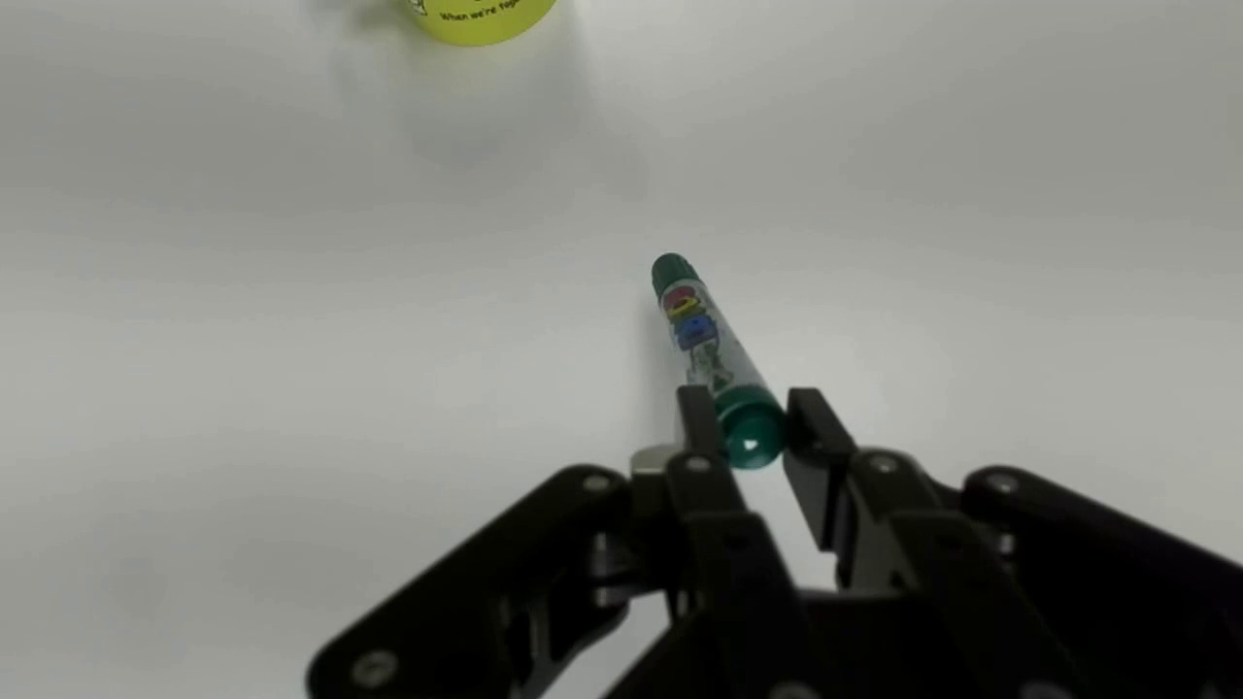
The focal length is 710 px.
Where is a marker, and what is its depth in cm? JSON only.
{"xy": [718, 341], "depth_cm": 19.1}
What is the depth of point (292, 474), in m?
0.298
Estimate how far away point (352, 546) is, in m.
0.286
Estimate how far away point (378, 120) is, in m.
0.349
